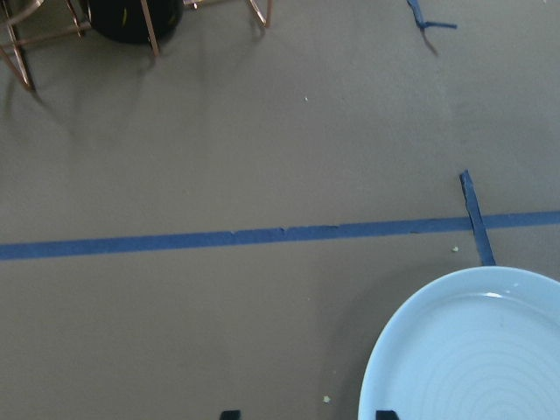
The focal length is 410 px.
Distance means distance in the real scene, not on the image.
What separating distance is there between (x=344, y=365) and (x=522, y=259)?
14.6 cm

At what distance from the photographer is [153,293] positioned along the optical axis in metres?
0.24

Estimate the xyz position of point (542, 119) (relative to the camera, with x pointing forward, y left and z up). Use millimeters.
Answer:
(324, -210, 74)

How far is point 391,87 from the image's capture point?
316 millimetres

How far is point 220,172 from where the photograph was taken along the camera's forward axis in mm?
273

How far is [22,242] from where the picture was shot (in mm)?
241

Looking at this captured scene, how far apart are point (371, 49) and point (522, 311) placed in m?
0.22

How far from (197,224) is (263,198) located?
0.05m

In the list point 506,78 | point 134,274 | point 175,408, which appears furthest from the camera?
point 506,78

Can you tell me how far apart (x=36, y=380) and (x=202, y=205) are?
133 mm

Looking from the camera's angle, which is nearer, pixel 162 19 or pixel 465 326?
pixel 465 326

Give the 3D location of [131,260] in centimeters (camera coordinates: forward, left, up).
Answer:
(24.5, 9.0, -2.9)

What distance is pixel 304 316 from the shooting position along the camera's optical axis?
0.25 meters

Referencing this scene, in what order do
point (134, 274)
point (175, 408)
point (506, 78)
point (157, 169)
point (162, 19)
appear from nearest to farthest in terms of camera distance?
point (175, 408), point (134, 274), point (157, 169), point (162, 19), point (506, 78)

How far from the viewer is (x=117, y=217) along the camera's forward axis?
0.832 feet

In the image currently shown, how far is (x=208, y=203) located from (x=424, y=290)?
143 mm

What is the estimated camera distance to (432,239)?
0.27 m

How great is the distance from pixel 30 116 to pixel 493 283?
12.56 inches

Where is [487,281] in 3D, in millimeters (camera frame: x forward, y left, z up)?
(250, -128, -43)

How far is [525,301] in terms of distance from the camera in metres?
0.25

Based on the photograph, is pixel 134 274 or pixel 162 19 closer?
pixel 134 274

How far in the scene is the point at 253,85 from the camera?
30.1 centimetres
